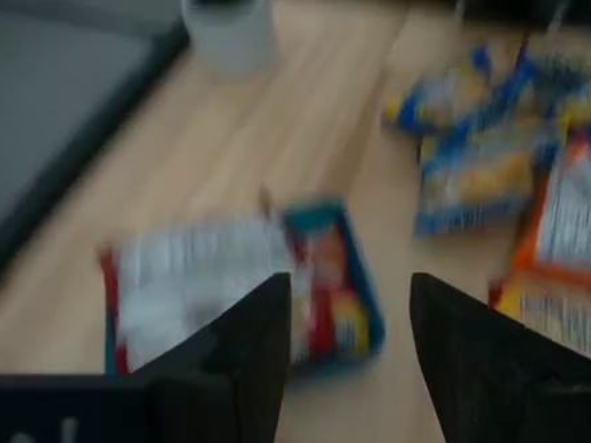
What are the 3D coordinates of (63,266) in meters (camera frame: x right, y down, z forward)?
(-0.212, 0.041, 0.409)

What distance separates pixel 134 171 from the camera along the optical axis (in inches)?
18.14

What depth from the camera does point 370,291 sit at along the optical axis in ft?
1.007

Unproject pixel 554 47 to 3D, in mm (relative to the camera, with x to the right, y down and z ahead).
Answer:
(297, -200, 479)

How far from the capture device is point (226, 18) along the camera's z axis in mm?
471

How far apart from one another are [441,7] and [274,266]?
438 mm

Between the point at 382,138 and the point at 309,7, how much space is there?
25.2 centimetres

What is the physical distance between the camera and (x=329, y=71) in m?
0.504

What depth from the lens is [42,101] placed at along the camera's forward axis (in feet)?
1.737

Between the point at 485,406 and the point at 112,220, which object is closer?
the point at 485,406

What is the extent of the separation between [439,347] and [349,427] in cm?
25.4

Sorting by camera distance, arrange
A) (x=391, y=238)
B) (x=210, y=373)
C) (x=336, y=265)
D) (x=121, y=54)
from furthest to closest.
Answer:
(x=121, y=54) → (x=391, y=238) → (x=336, y=265) → (x=210, y=373)

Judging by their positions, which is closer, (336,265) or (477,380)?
(477,380)

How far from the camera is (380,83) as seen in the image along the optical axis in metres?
0.484

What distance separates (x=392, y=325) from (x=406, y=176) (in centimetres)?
14.8

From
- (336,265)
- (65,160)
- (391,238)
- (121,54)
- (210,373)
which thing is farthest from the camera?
(121,54)

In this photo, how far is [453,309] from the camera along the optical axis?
82 millimetres

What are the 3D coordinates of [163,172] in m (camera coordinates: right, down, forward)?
(-0.135, -0.050, 0.455)

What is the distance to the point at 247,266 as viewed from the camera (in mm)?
291

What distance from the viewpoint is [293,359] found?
0.281 m

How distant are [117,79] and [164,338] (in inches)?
14.94

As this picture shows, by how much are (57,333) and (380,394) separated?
0.272 m

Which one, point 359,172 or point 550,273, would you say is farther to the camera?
point 359,172
